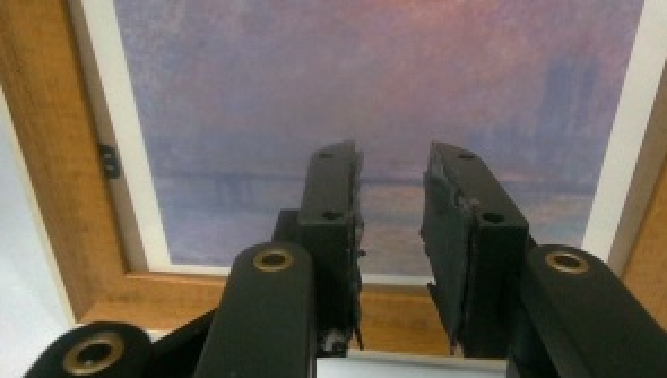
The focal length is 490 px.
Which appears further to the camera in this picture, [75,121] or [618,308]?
[75,121]

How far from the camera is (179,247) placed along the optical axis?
0.629ft

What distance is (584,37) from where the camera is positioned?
0.109 meters

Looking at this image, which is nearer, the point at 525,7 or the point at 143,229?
the point at 525,7

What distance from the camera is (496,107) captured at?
0.124 meters

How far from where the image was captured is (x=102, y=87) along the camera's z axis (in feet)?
0.542

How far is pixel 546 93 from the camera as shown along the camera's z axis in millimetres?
119

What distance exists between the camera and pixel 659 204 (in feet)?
0.441

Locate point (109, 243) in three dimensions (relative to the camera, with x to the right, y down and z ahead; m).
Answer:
(-0.086, 0.021, 0.191)

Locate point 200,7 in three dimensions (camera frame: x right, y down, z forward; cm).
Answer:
(-4.1, -5.5, 14.8)

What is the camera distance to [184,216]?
185 mm

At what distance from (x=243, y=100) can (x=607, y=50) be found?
0.347 feet

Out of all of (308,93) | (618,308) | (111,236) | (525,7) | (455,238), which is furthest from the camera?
(111,236)

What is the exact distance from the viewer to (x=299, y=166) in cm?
16.9

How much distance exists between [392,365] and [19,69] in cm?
17.9

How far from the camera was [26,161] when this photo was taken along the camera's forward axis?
171 millimetres

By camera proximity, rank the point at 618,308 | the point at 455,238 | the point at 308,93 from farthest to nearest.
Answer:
the point at 308,93
the point at 455,238
the point at 618,308

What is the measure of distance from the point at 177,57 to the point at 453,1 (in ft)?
0.294

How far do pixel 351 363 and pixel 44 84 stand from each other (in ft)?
0.522

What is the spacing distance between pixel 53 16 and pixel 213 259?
99 millimetres

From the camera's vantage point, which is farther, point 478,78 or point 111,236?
point 111,236

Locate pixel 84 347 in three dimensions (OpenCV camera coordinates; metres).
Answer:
(-0.028, 0.018, 0.057)

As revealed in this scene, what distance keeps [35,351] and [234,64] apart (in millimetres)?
162
